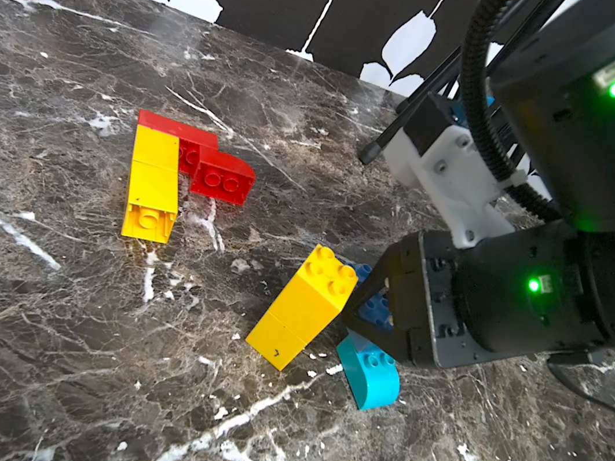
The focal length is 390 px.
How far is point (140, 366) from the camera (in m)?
0.226
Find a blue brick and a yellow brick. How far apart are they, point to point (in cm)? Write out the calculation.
Blue brick: at (370, 366), depth ≈ 27.6 cm
Yellow brick: at (154, 147), depth ≈ 28.5 cm
Gap across the image ≈ 21.5 cm
Depth gap = 28.5 - 27.6 = 0.9 cm
Total distance = √(gap across the image² + depth gap²) = √(21.5² + 0.9²) = 21.5 cm
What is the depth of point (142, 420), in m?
0.210
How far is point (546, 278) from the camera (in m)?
0.165
